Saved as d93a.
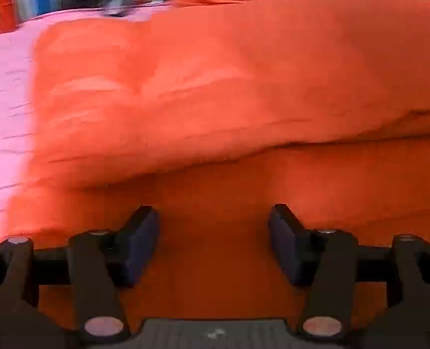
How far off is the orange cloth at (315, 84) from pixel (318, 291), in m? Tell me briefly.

Best guess: 0.121 meters.

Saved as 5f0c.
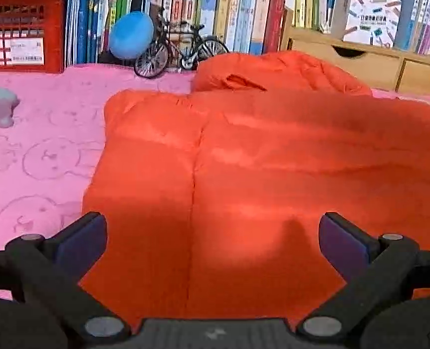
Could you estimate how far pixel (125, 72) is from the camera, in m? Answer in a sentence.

I'd estimate 0.548 meters.

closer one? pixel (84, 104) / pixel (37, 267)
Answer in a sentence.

Pixel (37, 267) is closest.

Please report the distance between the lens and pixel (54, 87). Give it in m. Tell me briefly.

Looks like 0.479 meters.

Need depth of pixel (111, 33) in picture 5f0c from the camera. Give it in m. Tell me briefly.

Somewhere near 0.505 meters.

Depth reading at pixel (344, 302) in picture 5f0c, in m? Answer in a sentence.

I'd say 0.069 meters.

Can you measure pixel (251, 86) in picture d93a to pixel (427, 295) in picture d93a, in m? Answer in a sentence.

It comes to 0.126 meters.

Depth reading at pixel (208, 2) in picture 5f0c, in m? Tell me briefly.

Looks like 0.570 meters.

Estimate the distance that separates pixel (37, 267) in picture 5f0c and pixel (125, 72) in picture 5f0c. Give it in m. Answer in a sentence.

My estimate is 0.511 meters.

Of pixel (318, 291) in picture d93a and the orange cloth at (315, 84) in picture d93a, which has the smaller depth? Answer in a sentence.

Pixel (318, 291) in picture d93a sits closer.

